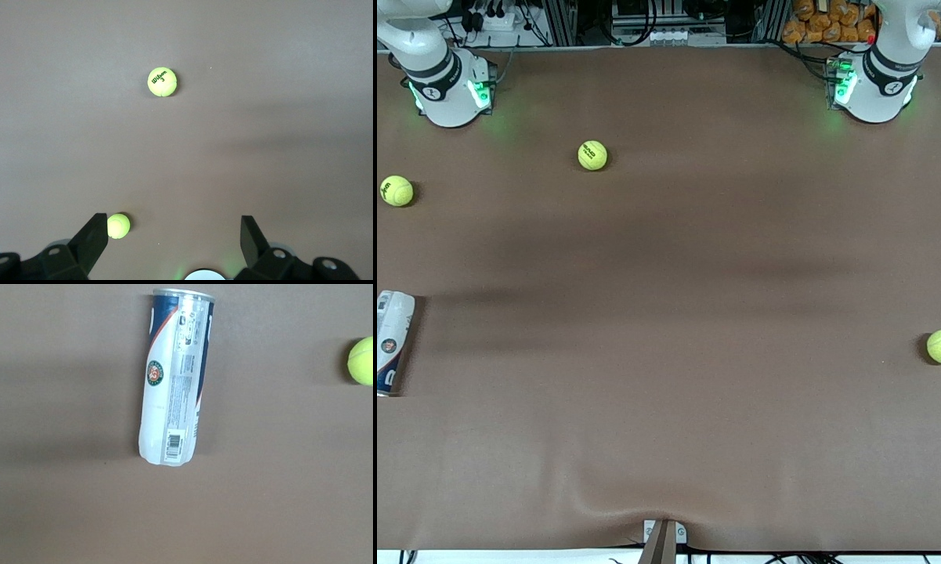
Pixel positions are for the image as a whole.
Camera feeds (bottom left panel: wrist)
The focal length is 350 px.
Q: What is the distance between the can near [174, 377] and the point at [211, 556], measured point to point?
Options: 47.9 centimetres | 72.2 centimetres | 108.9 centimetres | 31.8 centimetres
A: 31.8 centimetres
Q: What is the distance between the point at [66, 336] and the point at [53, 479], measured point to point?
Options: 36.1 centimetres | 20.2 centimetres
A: 20.2 centimetres
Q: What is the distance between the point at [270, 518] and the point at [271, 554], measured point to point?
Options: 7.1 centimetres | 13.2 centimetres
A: 7.1 centimetres
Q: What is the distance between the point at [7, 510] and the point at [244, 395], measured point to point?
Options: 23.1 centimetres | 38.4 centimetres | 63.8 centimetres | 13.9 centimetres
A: 38.4 centimetres
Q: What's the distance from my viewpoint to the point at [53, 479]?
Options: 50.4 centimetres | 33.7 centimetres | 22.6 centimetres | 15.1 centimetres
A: 50.4 centimetres
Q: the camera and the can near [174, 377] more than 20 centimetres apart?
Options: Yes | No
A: Yes
